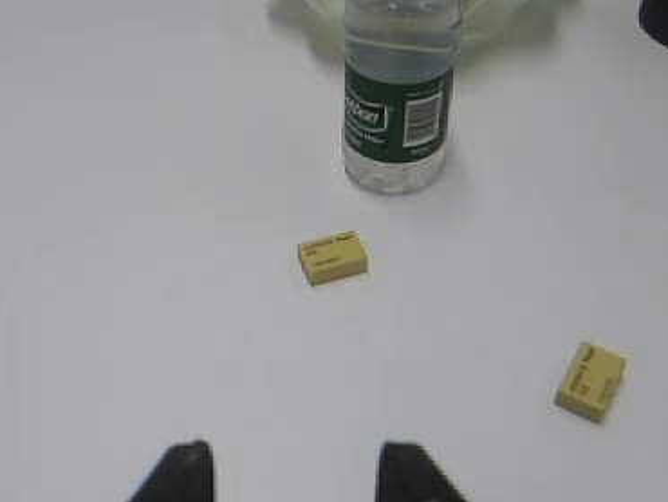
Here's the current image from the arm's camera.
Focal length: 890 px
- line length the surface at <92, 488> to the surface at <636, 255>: 29.6 cm
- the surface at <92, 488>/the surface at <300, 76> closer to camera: the surface at <92, 488>
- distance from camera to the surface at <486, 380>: 42.0 cm
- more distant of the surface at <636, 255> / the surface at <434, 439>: the surface at <636, 255>
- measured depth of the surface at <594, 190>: 51.0 cm
